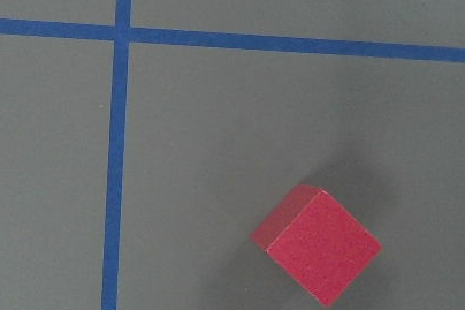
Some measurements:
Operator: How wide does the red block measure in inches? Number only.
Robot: 2.5
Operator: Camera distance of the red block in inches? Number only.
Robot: 12.2
